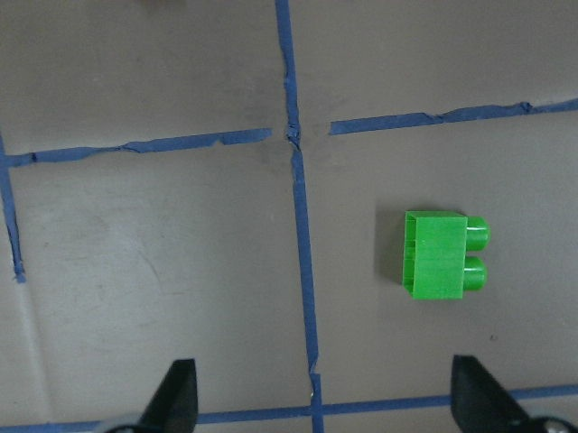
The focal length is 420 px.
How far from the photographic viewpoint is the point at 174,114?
32.8cm

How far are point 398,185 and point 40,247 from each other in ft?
0.984

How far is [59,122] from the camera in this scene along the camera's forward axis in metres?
0.332

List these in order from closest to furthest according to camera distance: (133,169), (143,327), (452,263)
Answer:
(452,263)
(133,169)
(143,327)

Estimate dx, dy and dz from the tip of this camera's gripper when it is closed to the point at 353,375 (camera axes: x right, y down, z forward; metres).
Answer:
(0.042, 0.080, 0.203)

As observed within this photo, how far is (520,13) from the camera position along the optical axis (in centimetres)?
31.0

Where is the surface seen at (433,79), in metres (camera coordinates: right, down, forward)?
(0.108, -0.104, 0.319)

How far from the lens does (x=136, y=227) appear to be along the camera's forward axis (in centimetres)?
34.5

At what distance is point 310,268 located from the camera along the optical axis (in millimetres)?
347

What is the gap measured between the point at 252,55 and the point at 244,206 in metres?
0.116

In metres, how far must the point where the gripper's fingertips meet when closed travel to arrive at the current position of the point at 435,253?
0.180

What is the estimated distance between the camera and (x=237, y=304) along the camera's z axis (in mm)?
354

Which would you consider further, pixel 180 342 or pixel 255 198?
pixel 180 342

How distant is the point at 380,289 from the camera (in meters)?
0.349

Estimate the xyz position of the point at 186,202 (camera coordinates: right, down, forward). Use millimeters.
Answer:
(-85, -11, 340)

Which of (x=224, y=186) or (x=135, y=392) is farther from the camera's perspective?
(x=135, y=392)

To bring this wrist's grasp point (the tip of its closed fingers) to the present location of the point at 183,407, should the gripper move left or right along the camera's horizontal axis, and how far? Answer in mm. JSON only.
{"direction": "left", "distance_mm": 45}

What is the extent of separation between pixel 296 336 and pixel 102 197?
0.198 m

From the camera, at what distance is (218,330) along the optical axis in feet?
1.178

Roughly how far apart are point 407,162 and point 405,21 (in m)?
0.105

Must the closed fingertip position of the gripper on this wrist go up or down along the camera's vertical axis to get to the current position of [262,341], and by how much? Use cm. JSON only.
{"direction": "down", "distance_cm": 4.9}

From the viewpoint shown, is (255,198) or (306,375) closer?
(255,198)

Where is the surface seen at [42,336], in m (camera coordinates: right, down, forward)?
(-0.216, 0.104, 0.364)

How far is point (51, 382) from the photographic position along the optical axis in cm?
37.1

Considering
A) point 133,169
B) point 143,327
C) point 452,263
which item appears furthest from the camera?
point 143,327

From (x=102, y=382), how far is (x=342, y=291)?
0.744 feet

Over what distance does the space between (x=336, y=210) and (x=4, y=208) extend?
0.273 meters
